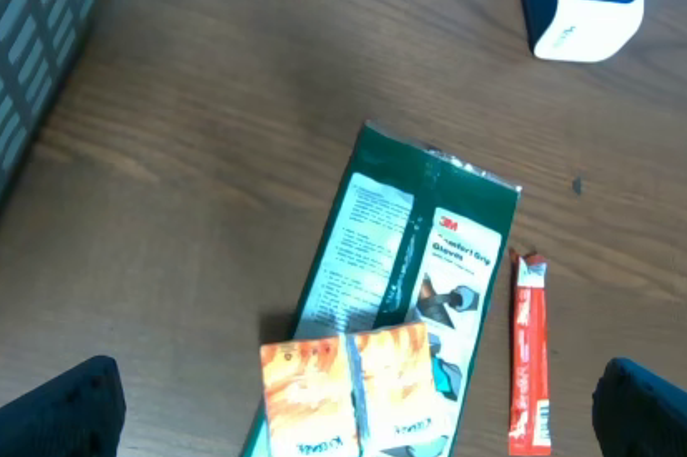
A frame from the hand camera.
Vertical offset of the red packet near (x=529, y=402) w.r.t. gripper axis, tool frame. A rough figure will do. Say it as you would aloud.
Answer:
down two hundred thirty-nine millimetres
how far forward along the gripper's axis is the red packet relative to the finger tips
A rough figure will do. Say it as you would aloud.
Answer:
two hundred twenty millimetres
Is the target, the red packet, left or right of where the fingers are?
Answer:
right
